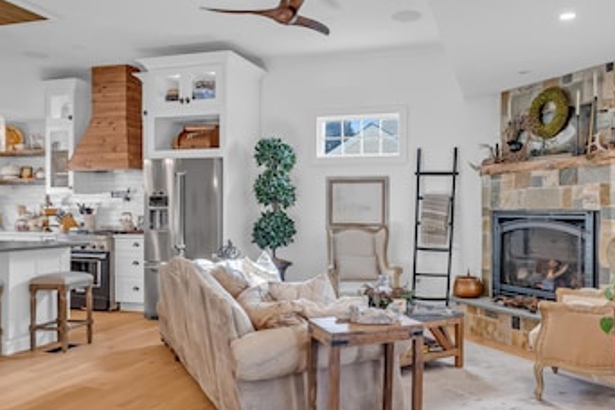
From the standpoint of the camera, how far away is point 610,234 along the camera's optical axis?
4534mm

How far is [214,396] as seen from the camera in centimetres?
332

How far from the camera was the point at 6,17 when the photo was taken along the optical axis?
16.6ft

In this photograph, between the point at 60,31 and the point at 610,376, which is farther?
the point at 60,31

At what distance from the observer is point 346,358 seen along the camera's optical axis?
288cm

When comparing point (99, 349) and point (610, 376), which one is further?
point (99, 349)

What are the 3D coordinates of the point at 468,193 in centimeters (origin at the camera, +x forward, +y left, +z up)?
(603, -179, 13)

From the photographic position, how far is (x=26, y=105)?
7.33 meters

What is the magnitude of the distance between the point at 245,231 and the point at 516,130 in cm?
323

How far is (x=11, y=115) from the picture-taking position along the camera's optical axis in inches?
293

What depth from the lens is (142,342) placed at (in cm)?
520

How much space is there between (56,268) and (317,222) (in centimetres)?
272

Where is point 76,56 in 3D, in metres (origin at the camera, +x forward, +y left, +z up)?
(6.57, 2.56, 1.66)

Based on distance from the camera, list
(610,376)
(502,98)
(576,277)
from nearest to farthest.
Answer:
(610,376) → (576,277) → (502,98)

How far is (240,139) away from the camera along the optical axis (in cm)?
636

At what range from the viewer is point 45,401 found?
370cm

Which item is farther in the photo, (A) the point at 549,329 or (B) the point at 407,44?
(B) the point at 407,44

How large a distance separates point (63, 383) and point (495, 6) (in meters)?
3.87

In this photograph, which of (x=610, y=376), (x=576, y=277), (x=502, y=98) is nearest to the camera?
(x=610, y=376)

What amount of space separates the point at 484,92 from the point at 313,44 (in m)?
1.90

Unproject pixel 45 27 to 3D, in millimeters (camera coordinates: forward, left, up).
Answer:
(5611, 2465, 1686)

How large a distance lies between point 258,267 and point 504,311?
7.65 ft

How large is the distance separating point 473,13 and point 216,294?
7.92 feet
